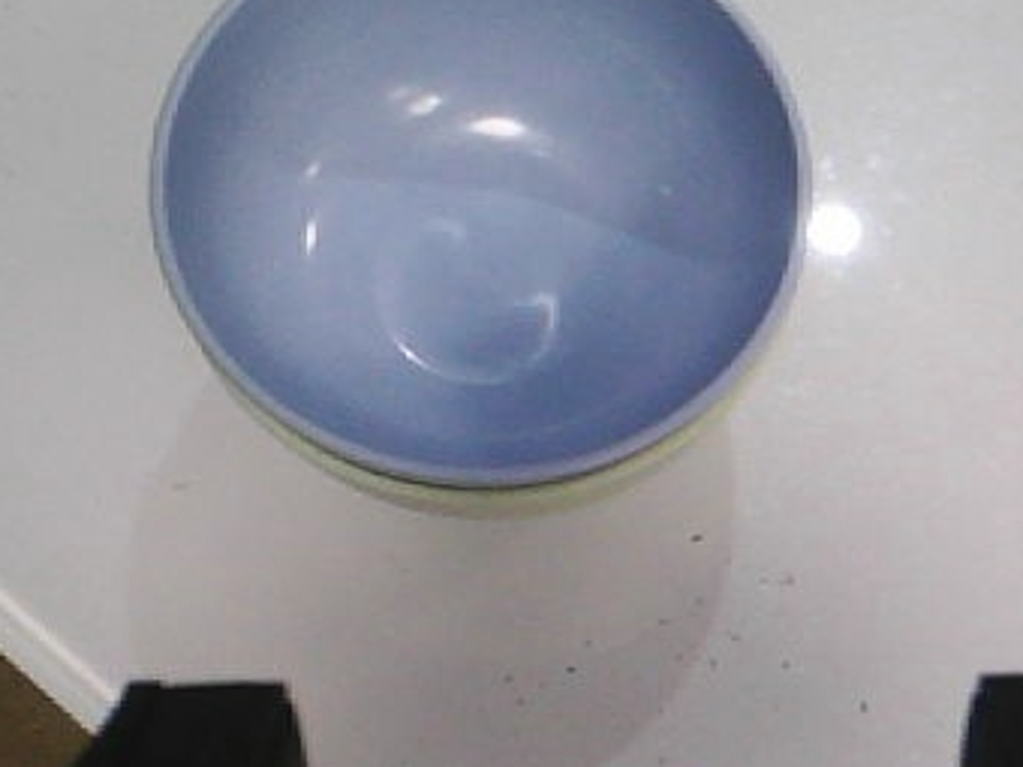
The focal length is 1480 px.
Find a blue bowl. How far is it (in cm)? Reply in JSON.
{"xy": [479, 166], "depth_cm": 36.3}
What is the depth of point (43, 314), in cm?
37.1
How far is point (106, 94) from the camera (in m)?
0.40
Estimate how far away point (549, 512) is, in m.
0.35
